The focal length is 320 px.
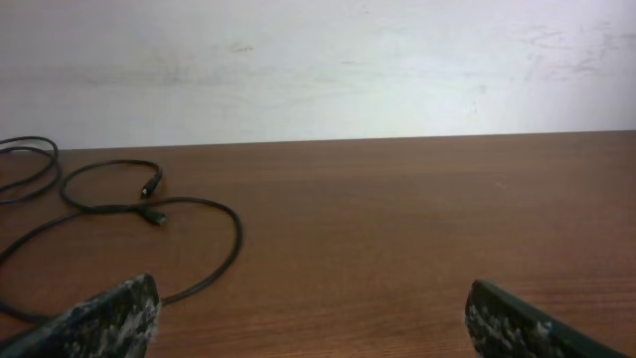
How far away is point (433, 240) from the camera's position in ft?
1.248

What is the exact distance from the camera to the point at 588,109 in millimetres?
667

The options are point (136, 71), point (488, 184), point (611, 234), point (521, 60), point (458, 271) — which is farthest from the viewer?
point (521, 60)

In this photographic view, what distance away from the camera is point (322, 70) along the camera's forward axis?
0.569 metres

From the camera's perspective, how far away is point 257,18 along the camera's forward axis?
0.519 m

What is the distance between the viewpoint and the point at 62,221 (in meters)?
0.401

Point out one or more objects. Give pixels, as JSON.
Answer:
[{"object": "cables", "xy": [238, 239]}]

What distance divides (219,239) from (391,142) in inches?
15.03

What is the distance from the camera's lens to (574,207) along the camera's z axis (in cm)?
44.2

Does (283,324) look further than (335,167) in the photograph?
No

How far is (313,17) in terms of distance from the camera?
1.732 feet

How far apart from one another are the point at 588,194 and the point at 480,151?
17.6cm

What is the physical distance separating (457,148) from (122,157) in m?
0.603

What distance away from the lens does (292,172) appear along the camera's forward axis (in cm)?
52.0

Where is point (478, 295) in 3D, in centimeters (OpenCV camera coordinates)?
(4.5, 3.3, 9.0)

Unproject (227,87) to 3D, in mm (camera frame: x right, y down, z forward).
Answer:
(-161, -162, 564)

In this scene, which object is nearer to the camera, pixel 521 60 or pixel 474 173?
pixel 474 173

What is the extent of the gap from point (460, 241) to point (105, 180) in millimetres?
509
